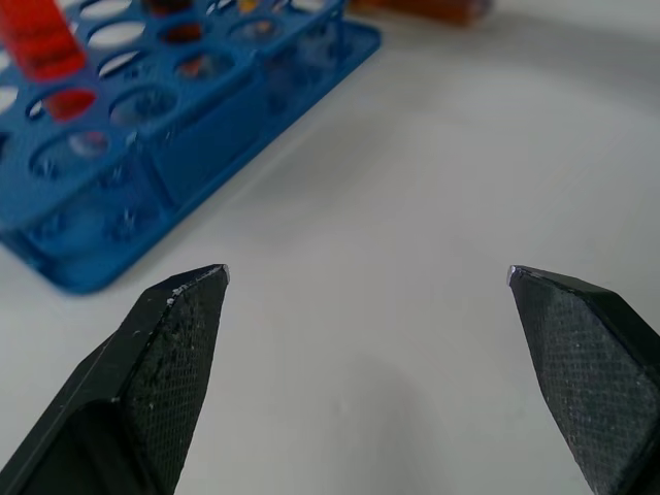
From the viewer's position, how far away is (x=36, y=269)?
16.5cm

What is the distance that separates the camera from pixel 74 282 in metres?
0.16

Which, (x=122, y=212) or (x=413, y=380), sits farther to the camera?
(x=122, y=212)

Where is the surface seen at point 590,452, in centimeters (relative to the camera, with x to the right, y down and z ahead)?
(4.6, 3.6, 7.1)

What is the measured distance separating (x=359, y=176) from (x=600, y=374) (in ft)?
0.47

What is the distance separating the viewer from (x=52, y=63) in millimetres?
176

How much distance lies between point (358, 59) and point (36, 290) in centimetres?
21.0

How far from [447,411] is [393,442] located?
0.064ft

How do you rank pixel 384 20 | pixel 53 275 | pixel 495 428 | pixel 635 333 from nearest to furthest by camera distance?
1. pixel 635 333
2. pixel 495 428
3. pixel 53 275
4. pixel 384 20

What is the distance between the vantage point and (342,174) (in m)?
0.20

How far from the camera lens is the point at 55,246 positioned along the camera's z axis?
173 mm

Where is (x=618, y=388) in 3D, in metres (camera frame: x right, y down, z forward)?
(0.045, 0.022, 0.063)

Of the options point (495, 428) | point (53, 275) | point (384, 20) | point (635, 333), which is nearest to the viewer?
point (635, 333)

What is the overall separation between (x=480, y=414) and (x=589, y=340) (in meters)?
0.06

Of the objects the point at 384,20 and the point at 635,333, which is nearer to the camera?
the point at 635,333

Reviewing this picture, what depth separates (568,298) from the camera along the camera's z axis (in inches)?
2.97

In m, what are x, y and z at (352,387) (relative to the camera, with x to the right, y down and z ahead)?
(0.007, 0.045, 0.134)

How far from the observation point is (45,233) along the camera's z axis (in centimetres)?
17.7

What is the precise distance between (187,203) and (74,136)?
5.0 centimetres

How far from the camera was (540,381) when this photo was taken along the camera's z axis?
3.49 inches

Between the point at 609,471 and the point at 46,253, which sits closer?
the point at 609,471

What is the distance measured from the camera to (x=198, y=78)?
17.6cm
